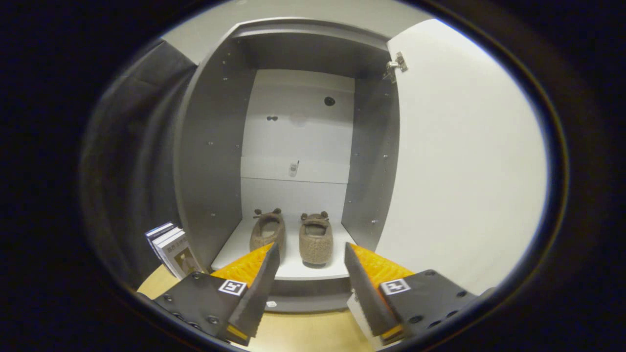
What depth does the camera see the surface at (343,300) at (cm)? ~34.3 centimeters.
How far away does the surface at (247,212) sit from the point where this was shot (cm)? ~49.6 centimeters.
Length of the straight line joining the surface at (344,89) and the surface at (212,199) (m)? ~0.560 meters.
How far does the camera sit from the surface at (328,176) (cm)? ~51.9 centimeters.
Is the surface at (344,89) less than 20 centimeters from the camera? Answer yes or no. No.
